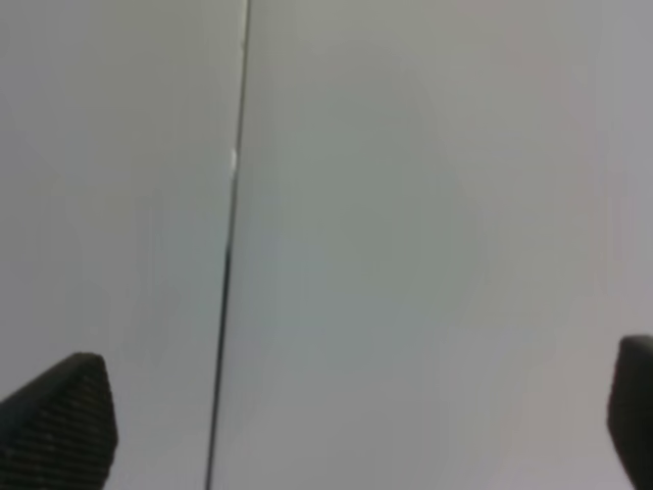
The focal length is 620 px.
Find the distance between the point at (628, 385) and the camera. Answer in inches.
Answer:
It's about 4.7 inches away.
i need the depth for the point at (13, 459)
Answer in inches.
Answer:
I'd estimate 3.4 inches.
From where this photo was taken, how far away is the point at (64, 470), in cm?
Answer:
It's 10.0 centimetres away.
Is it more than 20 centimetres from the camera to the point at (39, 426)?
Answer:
Nope
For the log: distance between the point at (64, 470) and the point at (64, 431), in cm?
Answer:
Estimated: 0.6 centimetres.
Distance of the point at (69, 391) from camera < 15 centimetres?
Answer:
Yep
